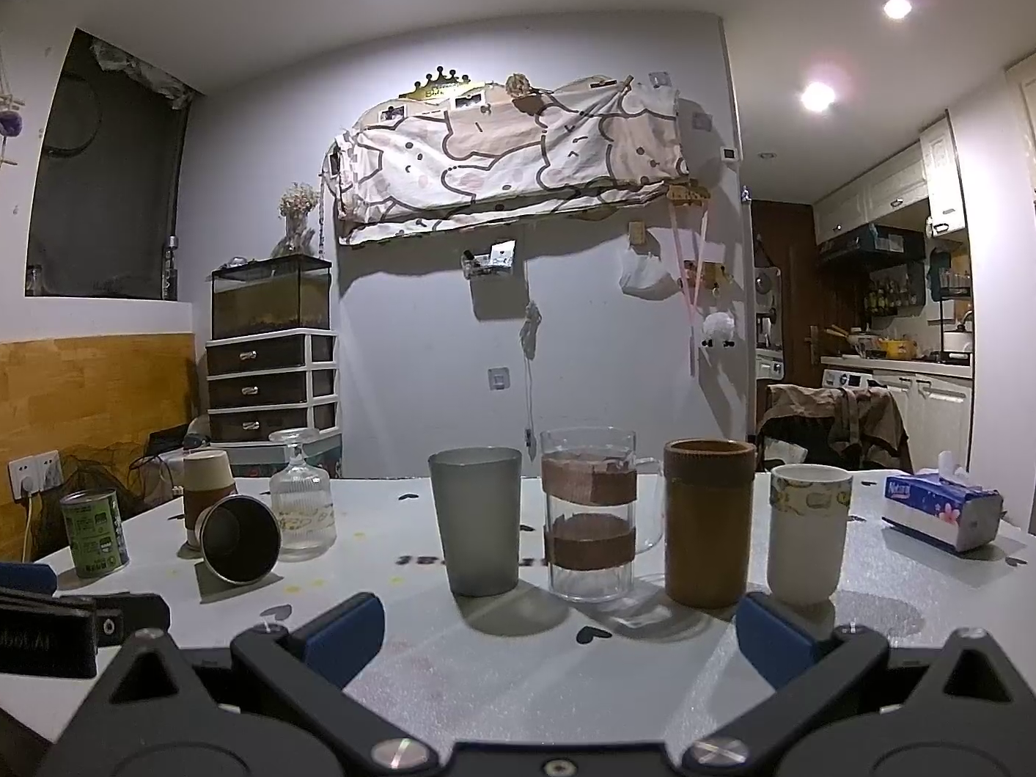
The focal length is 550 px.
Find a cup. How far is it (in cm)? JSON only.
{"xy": [807, 497], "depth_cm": 35.3}
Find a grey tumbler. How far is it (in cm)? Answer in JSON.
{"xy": [473, 483], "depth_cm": 40.5}
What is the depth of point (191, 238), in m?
1.358
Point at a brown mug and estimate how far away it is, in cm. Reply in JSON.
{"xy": [709, 477], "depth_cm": 37.8}
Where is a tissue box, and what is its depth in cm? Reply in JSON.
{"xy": [946, 513], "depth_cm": 43.7}
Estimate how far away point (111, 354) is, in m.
1.061
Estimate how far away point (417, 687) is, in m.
0.298
